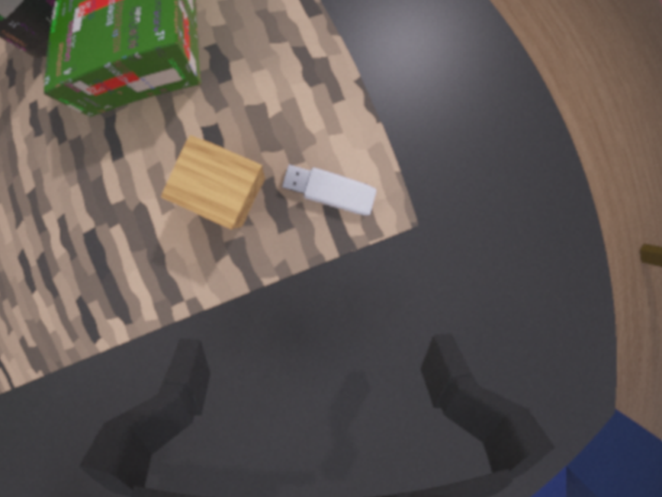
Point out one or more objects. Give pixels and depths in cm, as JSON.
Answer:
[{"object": "box", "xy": [124, 21], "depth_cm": 9.5}, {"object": "plug", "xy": [330, 189], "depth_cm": 15.9}, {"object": "block", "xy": [214, 182], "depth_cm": 11.7}]

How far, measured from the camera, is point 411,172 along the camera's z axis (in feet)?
0.576

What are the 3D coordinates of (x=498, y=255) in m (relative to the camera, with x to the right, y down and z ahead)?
(0.113, 0.002, 0.191)

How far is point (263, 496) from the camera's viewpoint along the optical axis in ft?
0.594

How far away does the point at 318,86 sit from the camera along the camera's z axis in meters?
0.161

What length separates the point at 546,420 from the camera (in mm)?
224

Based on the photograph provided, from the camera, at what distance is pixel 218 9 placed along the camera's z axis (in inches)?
5.72

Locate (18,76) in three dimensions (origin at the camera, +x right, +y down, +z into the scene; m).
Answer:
(-0.214, -0.135, 0.120)

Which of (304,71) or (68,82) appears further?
(304,71)

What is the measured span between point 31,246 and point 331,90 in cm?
21.0

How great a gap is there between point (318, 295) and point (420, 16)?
19.5 centimetres

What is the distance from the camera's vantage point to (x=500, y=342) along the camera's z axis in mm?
199

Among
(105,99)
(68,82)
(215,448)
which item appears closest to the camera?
(68,82)

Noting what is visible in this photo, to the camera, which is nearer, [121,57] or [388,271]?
[121,57]

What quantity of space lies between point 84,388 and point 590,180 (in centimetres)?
154.6

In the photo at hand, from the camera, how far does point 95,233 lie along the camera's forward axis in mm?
145

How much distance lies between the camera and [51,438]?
0.481 ft

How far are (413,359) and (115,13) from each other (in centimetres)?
25.3
